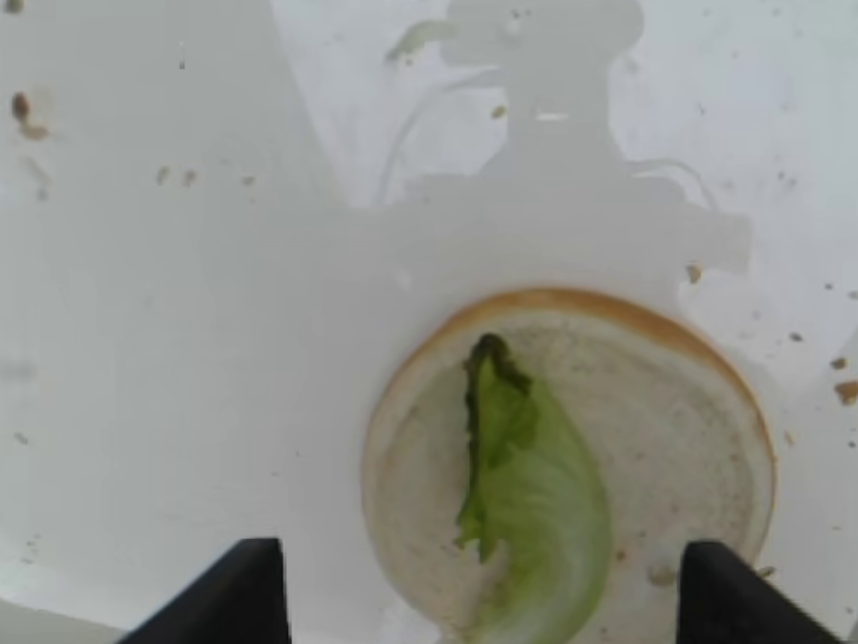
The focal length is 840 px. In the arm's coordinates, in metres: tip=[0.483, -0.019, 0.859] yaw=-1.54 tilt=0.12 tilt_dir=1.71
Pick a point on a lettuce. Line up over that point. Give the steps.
Lettuce: at (534, 524)
Where the gripper would land: (517, 410)
Offset right in the picture: about 0.004 m
Offset up in the picture: about -0.027 m
Picture right, in the arm's axes = (cos(yaw), sin(yaw)) = (cos(-1.54), sin(-1.54)) = (0.031, -1.000)
Picture up, in the arm's axes = (-sin(yaw), cos(yaw)) = (1.000, 0.031)
Move = offset right * picture right + offset up * picture up = 0.004 * (0.031, -1.000) + (-0.027) * (1.000, 0.031) = (-0.027, -0.005) m
Target = tip + move = (0.483, -0.019) + (-0.027, -0.005) = (0.456, -0.024) m
Length of the move = sqrt((-0.027)^2 + (-0.005)^2) = 0.027 m
Lined up before moving (within 0.02 m)? 0.027 >= 0.02, so no
